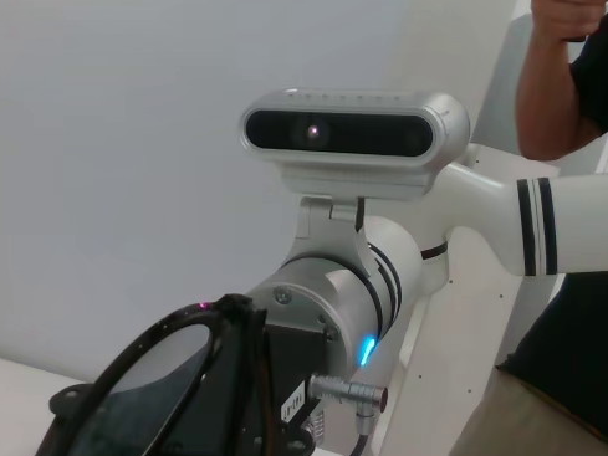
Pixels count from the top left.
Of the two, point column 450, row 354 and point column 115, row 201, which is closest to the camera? point column 115, row 201
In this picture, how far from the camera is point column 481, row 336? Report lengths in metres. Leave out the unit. 1.69
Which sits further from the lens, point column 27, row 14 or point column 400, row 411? point column 400, row 411
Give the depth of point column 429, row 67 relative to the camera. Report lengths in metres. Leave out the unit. 1.32
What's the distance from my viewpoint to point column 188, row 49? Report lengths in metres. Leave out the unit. 0.68
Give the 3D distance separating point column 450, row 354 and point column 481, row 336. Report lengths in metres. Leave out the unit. 0.08
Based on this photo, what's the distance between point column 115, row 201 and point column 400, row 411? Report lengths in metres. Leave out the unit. 1.18
